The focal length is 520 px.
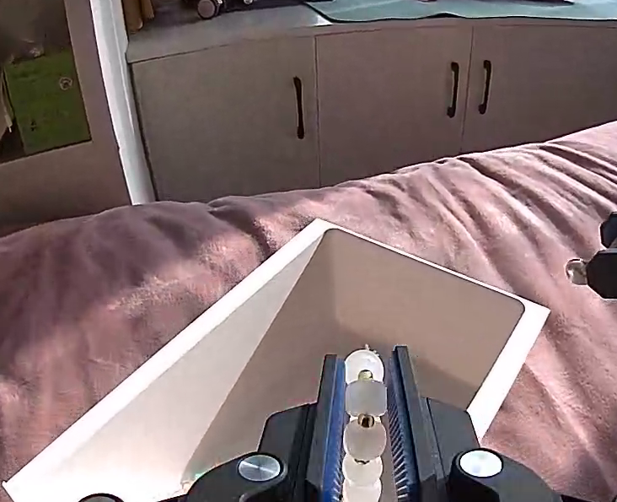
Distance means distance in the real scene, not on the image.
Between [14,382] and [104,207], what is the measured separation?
0.310 m

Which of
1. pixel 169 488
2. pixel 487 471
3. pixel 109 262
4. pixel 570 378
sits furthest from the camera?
pixel 109 262

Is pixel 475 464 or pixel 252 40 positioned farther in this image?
pixel 252 40

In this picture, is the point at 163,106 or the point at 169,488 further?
the point at 163,106

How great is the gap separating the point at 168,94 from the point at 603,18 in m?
1.052

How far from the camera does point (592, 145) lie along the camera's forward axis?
2.108ft

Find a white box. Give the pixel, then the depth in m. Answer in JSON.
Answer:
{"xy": [183, 381], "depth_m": 0.310}

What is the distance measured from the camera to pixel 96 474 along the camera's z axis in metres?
0.266

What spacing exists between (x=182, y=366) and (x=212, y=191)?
810 mm

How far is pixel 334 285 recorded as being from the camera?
0.417 m

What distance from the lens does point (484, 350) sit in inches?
13.80

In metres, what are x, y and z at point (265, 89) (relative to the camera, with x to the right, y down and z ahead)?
(-0.087, -0.315, 0.978)

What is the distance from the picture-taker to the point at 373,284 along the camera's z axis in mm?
393

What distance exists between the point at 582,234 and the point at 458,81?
0.687 metres

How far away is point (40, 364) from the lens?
0.413m

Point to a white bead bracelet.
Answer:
[364, 449]

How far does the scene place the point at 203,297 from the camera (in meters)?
0.470

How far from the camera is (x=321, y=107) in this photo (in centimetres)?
103.1

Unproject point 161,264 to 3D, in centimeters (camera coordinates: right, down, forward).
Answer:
(-14.8, 1.4, 50.6)
